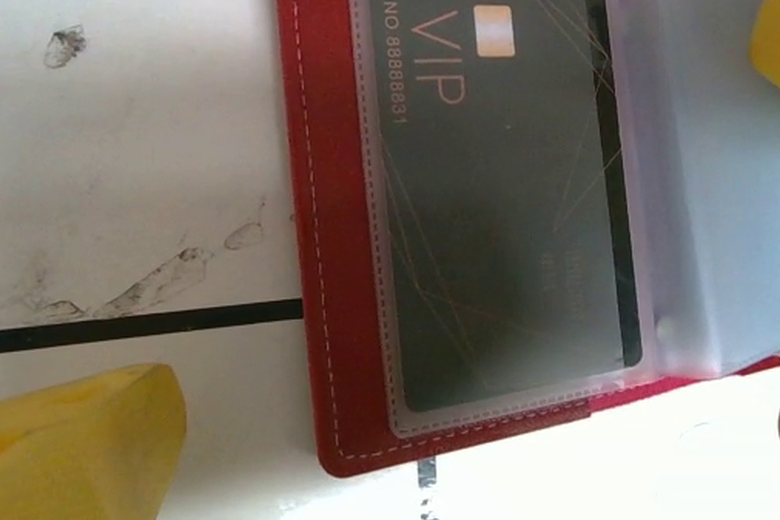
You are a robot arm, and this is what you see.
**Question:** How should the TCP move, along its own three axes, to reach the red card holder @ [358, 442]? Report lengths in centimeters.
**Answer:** Should be 2.4 cm to the left, 2.6 cm down and 1.3 cm forward.

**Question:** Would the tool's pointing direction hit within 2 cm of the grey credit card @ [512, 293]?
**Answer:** Yep

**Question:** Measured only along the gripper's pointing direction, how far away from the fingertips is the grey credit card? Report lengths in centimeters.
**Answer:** Close to 3.4 cm.

